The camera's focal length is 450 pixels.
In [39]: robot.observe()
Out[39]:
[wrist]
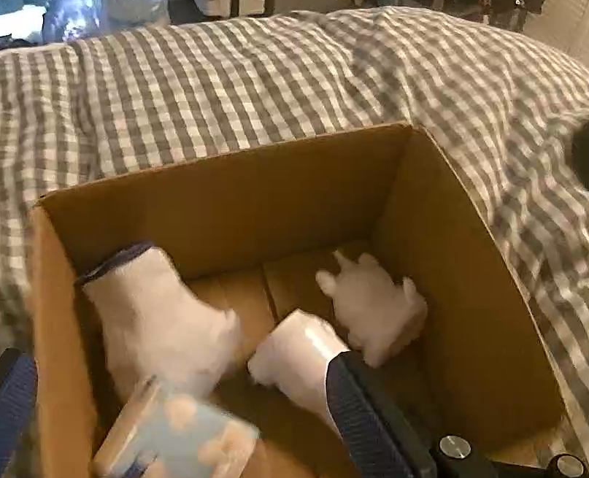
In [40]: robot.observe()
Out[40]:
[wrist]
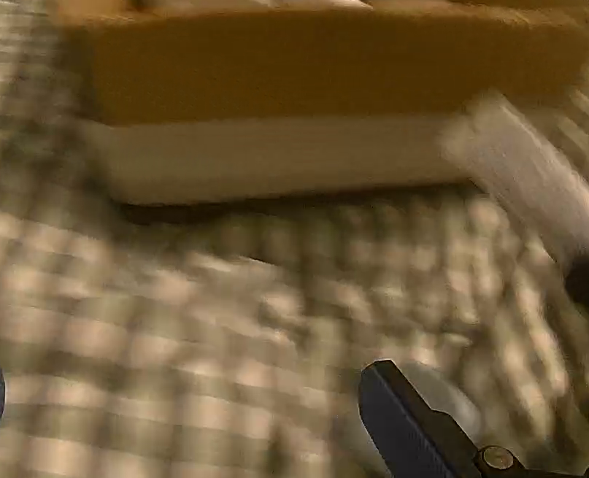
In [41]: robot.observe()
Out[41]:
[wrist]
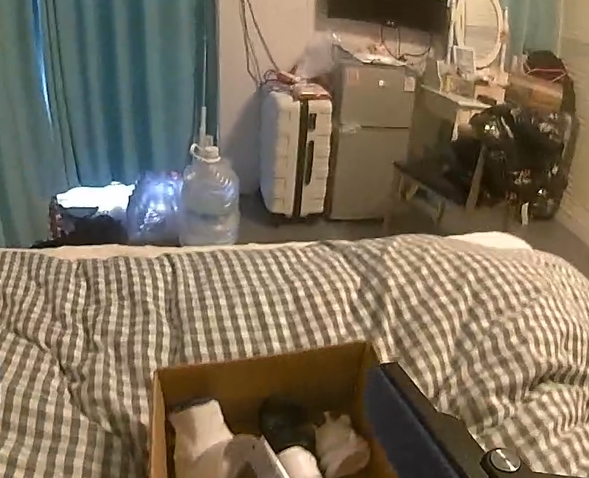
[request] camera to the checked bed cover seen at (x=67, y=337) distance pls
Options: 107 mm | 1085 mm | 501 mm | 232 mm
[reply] 501 mm
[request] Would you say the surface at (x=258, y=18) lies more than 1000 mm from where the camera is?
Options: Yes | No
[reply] Yes
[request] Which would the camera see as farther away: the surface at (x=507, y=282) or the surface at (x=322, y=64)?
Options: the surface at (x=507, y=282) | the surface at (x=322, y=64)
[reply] the surface at (x=322, y=64)
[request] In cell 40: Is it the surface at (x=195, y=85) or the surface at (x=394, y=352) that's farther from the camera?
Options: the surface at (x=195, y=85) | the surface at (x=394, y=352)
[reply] the surface at (x=394, y=352)
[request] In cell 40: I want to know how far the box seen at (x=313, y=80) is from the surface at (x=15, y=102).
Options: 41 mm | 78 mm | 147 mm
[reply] 147 mm
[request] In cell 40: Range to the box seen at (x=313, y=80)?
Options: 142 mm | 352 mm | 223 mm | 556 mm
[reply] 142 mm
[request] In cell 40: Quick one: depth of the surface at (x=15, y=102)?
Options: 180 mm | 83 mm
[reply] 180 mm
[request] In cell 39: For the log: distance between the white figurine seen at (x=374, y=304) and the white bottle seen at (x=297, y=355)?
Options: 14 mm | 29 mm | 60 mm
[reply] 60 mm
